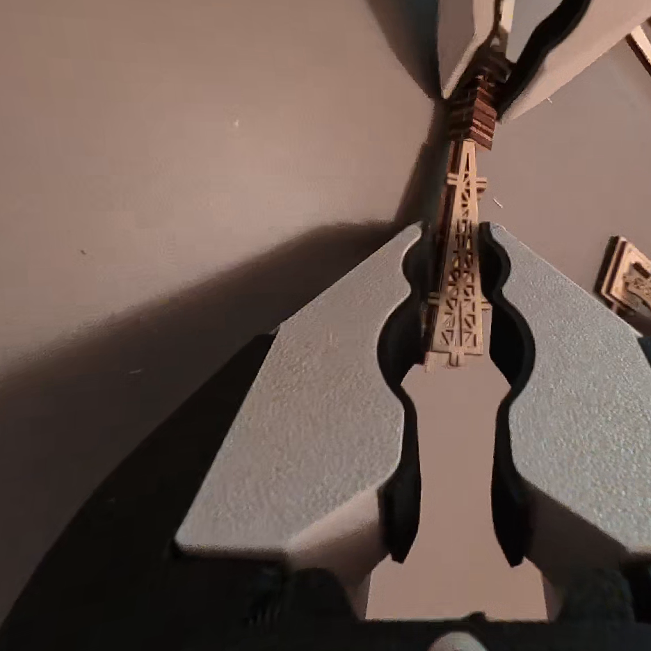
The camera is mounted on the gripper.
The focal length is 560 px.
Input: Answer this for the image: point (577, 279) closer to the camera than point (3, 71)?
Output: no
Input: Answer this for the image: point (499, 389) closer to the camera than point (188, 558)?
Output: no
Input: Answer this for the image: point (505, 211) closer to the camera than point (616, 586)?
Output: no
